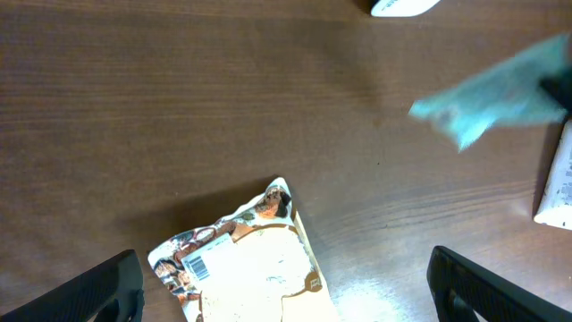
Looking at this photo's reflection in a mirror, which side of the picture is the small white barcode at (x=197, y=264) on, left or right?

Right.

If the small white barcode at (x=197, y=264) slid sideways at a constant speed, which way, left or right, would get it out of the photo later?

Right.

